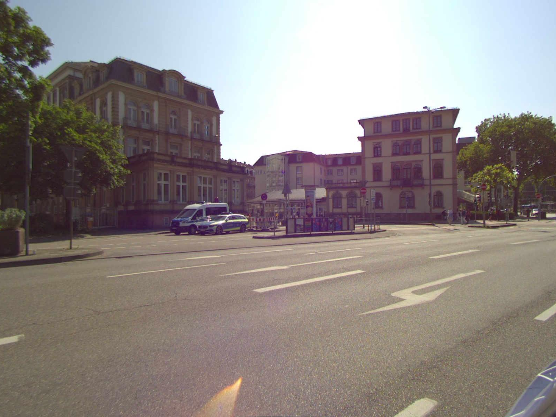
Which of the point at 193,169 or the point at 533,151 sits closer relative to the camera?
the point at 193,169

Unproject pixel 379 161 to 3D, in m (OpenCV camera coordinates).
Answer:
(16.04, -7.24, 54.82)

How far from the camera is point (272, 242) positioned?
16.4 metres

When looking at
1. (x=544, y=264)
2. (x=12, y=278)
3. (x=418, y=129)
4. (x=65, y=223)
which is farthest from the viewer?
(x=418, y=129)

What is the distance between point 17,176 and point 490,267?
2986 cm

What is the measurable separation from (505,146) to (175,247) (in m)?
69.9

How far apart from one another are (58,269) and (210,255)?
4.22 metres

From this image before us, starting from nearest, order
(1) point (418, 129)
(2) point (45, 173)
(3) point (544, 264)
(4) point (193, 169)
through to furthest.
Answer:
(3) point (544, 264) → (2) point (45, 173) → (4) point (193, 169) → (1) point (418, 129)

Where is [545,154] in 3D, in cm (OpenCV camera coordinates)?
(4632, -910, 6065)

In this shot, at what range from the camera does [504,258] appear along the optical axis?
32.4ft

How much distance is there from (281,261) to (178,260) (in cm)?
312

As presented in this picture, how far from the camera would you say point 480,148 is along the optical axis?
6607 cm

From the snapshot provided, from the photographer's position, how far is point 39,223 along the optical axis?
25.6m

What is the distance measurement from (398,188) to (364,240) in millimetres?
39690

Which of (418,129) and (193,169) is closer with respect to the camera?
(193,169)

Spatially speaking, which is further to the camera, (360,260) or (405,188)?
(405,188)

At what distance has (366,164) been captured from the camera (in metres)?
55.6

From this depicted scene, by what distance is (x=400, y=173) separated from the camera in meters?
53.8

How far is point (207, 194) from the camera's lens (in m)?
38.9

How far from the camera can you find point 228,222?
87.0 ft

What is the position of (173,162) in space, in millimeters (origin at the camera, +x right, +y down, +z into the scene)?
(-10447, -4409, 34272)

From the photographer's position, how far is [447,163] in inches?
2011

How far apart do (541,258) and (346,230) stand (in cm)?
1553
